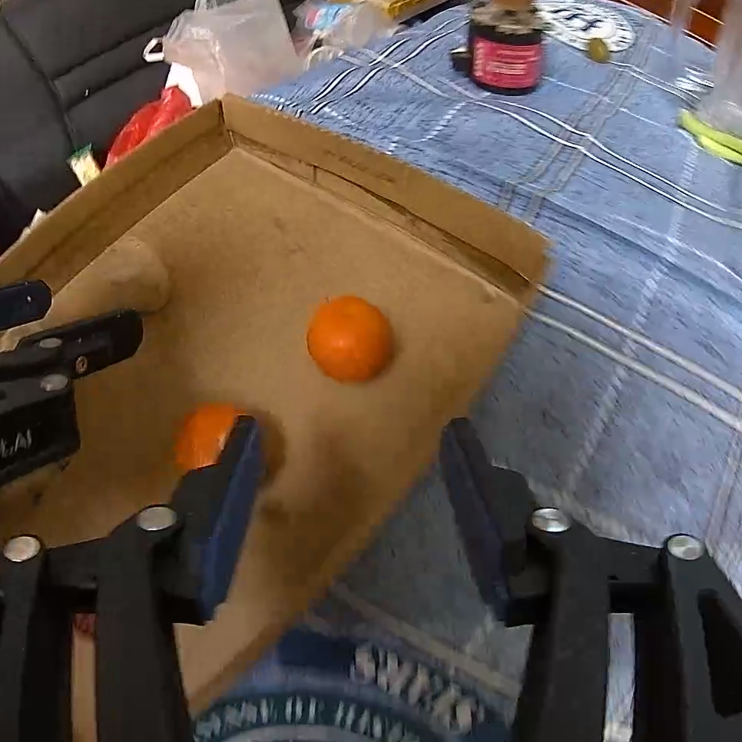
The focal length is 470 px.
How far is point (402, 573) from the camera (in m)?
0.14
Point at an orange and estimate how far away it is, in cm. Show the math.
Pixel: (349, 338)
Opposite edges: (306, 338), (392, 338)
Size in pixels = 392 - 306 = 86 px
True size: about 3.2 cm
Depth = focal length * true size / size in pixels = 470 * 3.2 / 86 = 17.5 cm
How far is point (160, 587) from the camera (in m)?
0.06
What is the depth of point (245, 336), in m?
0.20
